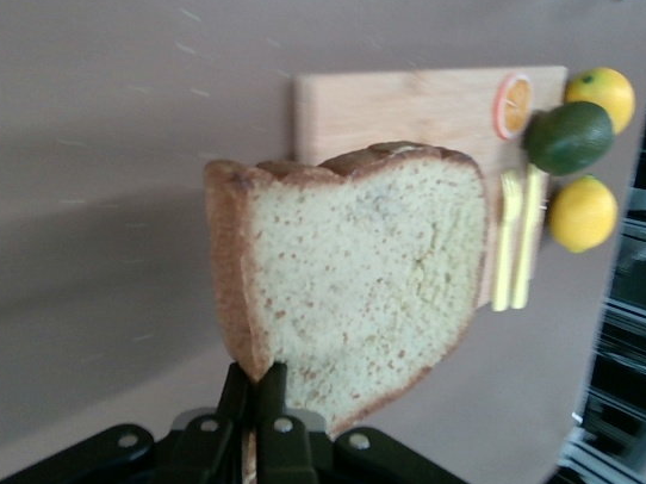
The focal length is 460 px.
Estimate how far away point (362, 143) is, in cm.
32.0
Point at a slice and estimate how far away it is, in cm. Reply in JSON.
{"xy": [349, 258], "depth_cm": 16.2}
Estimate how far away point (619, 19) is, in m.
0.532
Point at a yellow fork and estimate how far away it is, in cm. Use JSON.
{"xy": [510, 185], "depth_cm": 44.3}
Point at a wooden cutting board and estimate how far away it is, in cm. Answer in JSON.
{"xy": [347, 113], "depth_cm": 30.4}
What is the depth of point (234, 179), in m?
0.134
